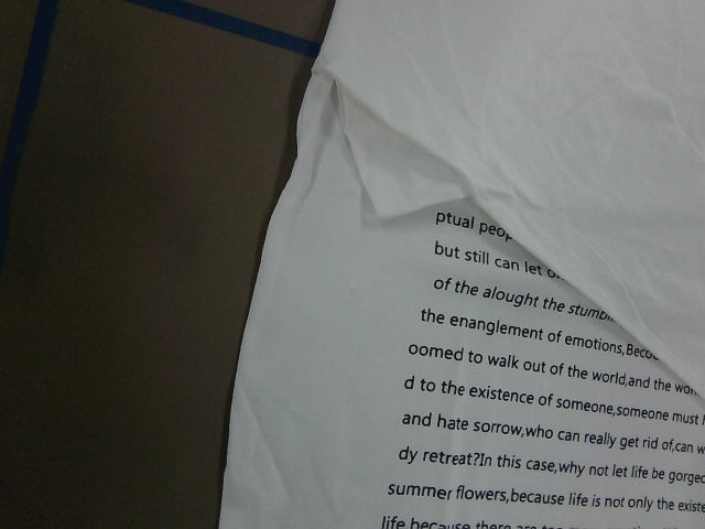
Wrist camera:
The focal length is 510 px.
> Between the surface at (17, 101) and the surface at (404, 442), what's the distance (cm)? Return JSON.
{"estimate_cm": 29.9}
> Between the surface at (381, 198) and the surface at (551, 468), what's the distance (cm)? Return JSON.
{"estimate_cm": 22.5}
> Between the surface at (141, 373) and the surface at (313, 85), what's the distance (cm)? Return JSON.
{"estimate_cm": 19.8}
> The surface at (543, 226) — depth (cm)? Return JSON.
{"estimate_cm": 36.2}
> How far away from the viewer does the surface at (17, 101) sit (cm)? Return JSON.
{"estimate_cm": 27.2}
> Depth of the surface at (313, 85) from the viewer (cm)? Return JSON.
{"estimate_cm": 31.7}
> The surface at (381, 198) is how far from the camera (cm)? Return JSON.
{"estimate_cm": 32.8}
